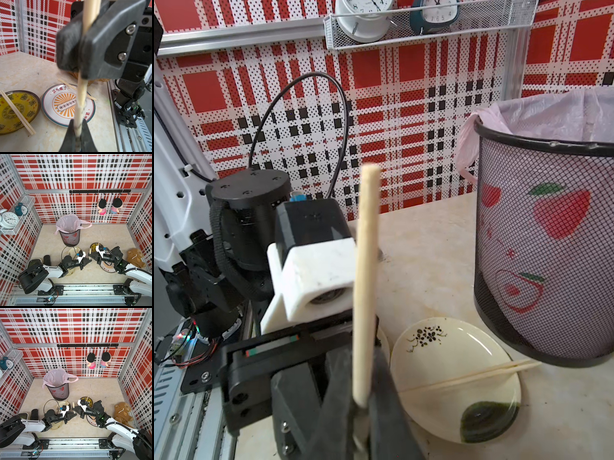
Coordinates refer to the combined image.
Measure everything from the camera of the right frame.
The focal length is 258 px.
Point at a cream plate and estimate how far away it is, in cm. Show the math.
Location: (446, 359)
Edges: (429, 433), (481, 329)
Size in the image = sqrt((481 - 429)^2 + (433 - 329)^2) = 116 px
True size: about 15.0 cm
Depth = focal length * true size / size in the image = 258 * 15.0 / 116 = 33.4 cm
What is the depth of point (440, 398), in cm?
31.3
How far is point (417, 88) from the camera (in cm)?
66.6
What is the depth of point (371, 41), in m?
0.529
